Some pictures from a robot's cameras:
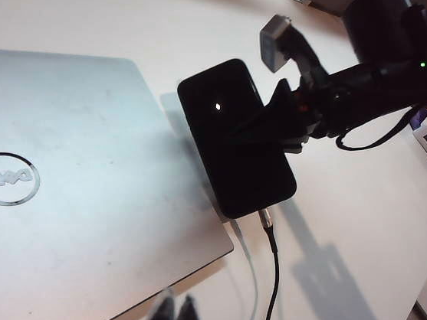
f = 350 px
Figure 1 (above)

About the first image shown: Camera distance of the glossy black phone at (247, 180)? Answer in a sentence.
Relative to the camera, the glossy black phone at (247, 180) sits at a depth of 34.4 cm.
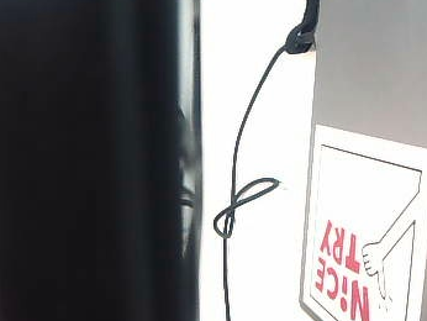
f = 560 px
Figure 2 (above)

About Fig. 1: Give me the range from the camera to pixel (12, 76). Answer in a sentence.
Pixel (12, 76) lies at roughly 27.6 cm from the camera.
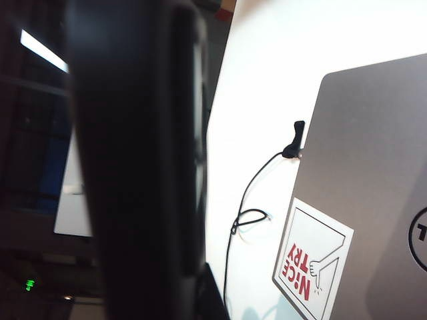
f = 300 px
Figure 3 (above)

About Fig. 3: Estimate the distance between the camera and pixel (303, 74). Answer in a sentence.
The z-distance from the camera to pixel (303, 74) is 39.4 cm.
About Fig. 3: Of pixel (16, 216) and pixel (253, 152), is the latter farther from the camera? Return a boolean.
False
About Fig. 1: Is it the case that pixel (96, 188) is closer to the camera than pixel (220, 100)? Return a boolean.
True
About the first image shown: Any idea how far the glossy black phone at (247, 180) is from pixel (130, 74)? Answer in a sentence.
The straight-line distance between the glossy black phone at (247, 180) and pixel (130, 74) is 16.4 cm.
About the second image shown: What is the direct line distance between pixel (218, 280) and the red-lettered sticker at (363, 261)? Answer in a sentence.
The direct distance between pixel (218, 280) and the red-lettered sticker at (363, 261) works out to 27.6 cm.
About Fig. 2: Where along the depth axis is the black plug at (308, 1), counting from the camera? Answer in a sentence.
From the lens, the black plug at (308, 1) is about 32.0 cm away.
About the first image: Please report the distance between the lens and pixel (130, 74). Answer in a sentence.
The camera is separated from pixel (130, 74) by 36.4 cm.
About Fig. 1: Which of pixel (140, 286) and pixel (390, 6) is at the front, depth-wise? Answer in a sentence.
Between pixel (140, 286) and pixel (390, 6), the one more in the foreground is pixel (140, 286).
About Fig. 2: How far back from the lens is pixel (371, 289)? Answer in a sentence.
Along the camera's viewing axis, pixel (371, 289) is 22.5 cm out.
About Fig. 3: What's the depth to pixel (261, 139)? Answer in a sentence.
In camera coordinates, pixel (261, 139) has a depth of 47.8 cm.
